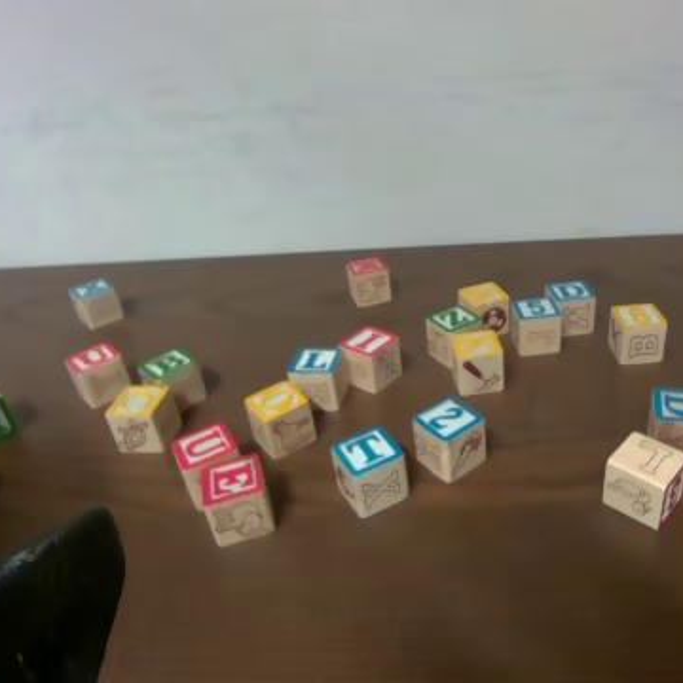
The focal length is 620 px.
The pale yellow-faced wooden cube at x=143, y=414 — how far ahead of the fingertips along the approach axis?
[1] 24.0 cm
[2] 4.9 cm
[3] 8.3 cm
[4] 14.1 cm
1
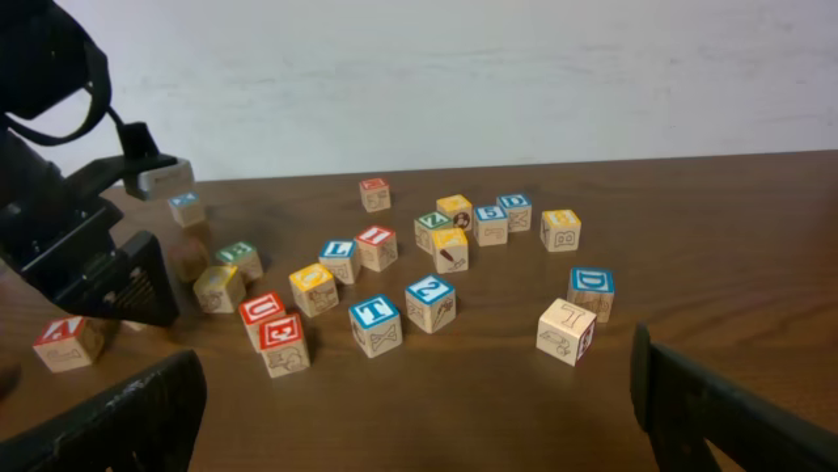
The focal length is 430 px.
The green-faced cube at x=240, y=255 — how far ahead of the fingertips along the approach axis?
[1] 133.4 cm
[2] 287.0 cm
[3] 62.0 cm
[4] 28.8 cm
4
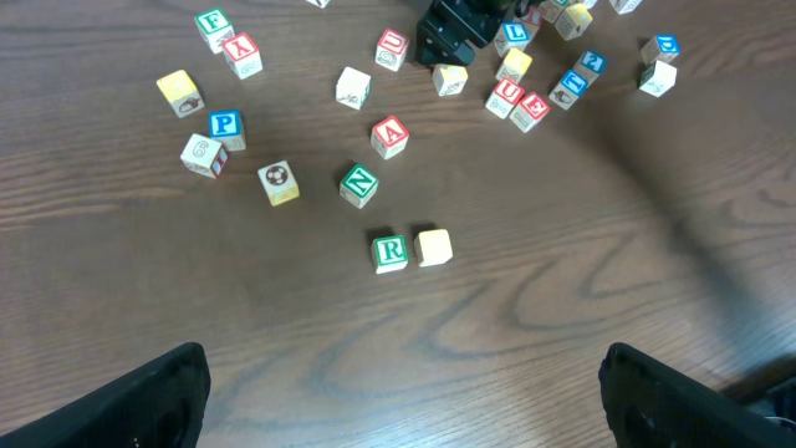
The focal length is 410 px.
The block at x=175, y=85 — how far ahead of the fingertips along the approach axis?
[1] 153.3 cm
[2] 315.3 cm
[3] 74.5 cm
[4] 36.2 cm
4
